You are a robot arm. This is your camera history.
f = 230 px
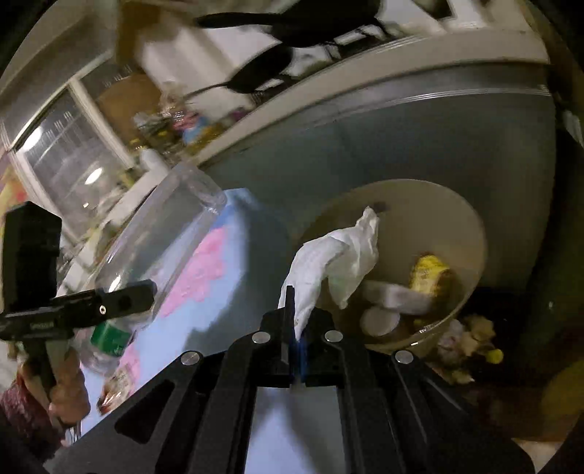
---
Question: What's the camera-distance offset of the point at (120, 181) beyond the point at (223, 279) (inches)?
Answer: 35 inches

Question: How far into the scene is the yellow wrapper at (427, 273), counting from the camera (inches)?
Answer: 10 inches

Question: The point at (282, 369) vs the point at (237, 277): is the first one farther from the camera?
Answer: no

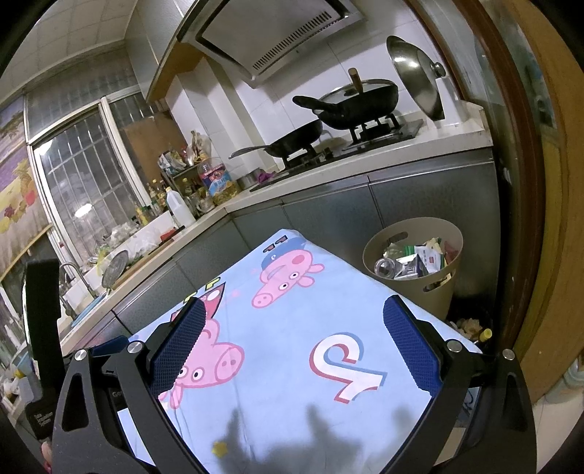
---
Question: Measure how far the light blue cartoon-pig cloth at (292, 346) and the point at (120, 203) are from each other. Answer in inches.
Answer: 67 inches

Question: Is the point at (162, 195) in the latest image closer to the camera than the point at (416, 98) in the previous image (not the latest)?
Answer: no

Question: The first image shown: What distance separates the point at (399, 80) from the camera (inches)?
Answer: 9 inches

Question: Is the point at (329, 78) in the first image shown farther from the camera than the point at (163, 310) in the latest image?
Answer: no

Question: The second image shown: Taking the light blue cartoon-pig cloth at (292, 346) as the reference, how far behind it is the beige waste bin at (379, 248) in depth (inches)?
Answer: 7 inches

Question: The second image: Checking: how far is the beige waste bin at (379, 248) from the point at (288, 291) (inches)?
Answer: 9 inches

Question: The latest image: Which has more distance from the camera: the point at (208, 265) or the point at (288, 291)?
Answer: the point at (208, 265)

